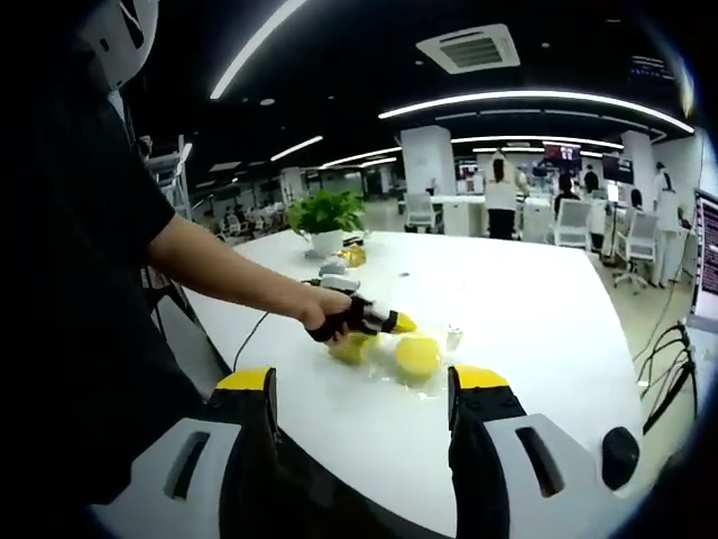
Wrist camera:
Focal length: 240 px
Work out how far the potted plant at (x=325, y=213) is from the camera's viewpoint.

0.985 metres.

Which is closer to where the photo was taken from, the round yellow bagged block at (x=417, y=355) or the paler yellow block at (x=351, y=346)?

The round yellow bagged block.

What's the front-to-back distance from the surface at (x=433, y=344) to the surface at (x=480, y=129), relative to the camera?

4.442 metres.

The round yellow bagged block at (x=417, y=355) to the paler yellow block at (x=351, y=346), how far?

0.123 metres.

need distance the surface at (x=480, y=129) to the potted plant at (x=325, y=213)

5.991 metres.

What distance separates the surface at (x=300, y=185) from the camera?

5.299 metres.

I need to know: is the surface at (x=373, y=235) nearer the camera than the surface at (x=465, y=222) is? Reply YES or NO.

YES.

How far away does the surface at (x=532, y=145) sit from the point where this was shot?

4.415 metres.

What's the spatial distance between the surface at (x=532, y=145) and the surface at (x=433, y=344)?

6.806 metres.

